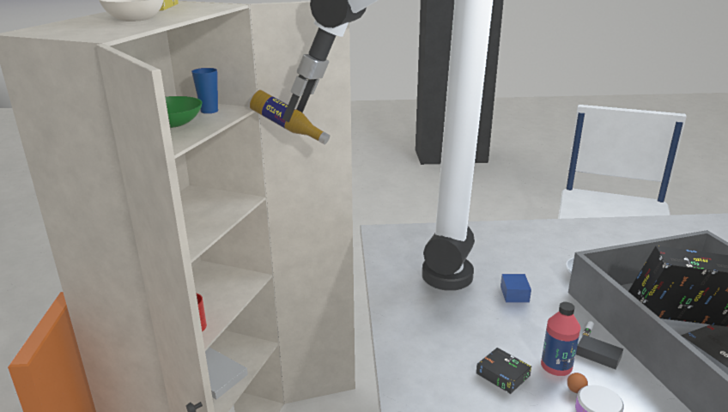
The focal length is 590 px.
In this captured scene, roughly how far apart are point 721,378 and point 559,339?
0.287 metres

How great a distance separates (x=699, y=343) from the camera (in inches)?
51.13

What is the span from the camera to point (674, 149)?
8.096ft

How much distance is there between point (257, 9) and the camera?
154.8 centimetres

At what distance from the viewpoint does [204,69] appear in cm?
161.0

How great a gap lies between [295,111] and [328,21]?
0.256m

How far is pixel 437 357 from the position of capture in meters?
1.306

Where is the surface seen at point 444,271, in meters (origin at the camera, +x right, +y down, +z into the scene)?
(0.205, 0.168, 1.522)

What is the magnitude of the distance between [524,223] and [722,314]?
0.642 m

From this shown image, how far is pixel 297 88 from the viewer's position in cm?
152.8

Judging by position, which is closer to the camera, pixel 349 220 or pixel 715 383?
pixel 715 383

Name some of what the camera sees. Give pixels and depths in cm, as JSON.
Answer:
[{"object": "bottle", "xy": [276, 114], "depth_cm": 158.3}, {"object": "ball", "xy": [576, 382], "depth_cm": 118.7}, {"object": "block", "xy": [599, 351], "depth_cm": 128.4}]

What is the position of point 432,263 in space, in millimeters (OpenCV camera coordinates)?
(175, 149, 1529)

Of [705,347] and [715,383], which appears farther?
[705,347]

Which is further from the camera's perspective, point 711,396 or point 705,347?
point 705,347

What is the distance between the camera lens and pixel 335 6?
1.434 meters

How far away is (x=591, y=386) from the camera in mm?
1175

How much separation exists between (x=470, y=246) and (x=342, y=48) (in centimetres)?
64.9
